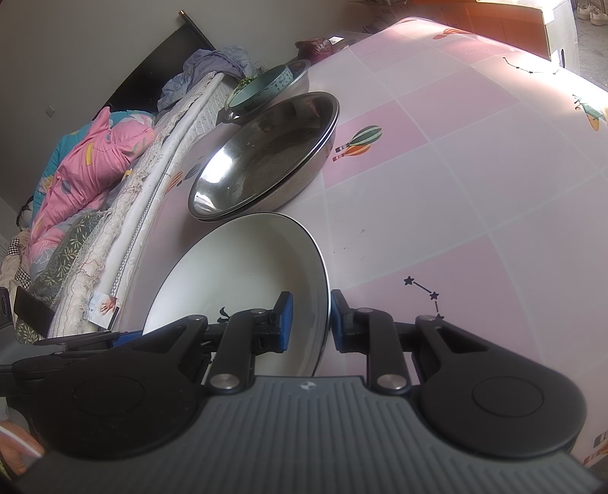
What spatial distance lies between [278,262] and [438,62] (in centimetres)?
31.3

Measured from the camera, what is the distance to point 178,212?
414 millimetres

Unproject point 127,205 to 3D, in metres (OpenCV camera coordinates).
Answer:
(-0.404, -0.061, 0.545)

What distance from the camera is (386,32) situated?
447 mm

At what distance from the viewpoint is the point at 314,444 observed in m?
0.040

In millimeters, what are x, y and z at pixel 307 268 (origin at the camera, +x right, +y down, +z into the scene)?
(0, 20, 159)

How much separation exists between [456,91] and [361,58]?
241 mm

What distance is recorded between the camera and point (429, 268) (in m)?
0.154

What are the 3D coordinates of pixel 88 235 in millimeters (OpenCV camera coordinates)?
(-486, 7, 494)

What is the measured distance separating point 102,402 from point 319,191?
0.751ft

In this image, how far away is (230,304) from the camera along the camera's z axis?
21.3cm

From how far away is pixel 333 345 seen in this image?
0.462ft

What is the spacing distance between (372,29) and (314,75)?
1.408m

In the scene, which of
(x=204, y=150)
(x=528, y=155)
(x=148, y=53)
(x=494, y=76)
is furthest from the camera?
(x=148, y=53)

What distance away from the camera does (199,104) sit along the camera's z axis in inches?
39.39

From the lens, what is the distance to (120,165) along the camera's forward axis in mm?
785

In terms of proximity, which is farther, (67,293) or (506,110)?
(67,293)

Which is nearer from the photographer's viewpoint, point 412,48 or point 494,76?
point 494,76

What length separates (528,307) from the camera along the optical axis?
108 millimetres

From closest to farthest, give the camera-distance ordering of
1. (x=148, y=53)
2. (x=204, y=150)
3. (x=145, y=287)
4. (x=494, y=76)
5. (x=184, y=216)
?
1. (x=494, y=76)
2. (x=145, y=287)
3. (x=184, y=216)
4. (x=204, y=150)
5. (x=148, y=53)

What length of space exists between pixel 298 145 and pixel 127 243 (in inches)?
17.40

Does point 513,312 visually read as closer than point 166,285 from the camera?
Yes

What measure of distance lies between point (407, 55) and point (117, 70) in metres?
2.164
